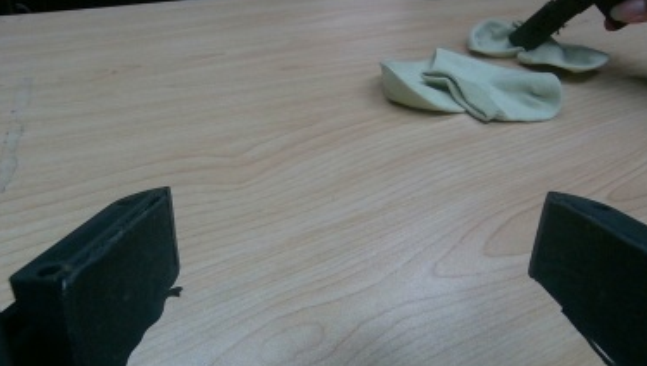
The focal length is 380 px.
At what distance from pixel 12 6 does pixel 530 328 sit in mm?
1562

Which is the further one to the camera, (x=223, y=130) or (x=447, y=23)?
(x=447, y=23)

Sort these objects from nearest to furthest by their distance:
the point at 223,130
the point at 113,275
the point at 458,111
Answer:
the point at 113,275 < the point at 223,130 < the point at 458,111

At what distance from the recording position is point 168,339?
0.133 m

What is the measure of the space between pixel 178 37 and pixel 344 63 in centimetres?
17.8

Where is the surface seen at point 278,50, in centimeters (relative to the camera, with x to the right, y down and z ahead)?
(-4.2, -12.4, 35.5)

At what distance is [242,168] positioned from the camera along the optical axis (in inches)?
8.39

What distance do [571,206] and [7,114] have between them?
1.069ft

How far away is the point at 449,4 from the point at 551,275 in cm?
49.6

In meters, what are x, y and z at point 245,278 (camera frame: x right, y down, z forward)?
(-0.032, 0.040, 0.154)

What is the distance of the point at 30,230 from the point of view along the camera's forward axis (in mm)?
172

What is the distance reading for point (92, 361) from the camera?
59 millimetres

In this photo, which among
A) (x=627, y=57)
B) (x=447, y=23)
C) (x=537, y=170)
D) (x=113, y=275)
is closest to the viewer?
(x=113, y=275)

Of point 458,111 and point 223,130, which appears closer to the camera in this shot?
point 223,130

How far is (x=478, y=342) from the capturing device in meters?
0.135

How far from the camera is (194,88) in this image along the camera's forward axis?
0.289 m

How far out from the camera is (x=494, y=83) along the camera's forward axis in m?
0.286

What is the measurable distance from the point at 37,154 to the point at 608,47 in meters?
0.506

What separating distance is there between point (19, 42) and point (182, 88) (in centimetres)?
21.6

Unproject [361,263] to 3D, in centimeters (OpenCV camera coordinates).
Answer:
(1.6, 3.5, 16.2)

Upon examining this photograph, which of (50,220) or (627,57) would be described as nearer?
(50,220)

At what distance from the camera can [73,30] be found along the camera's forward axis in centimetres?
39.8

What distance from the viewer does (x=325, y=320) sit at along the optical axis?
141 millimetres
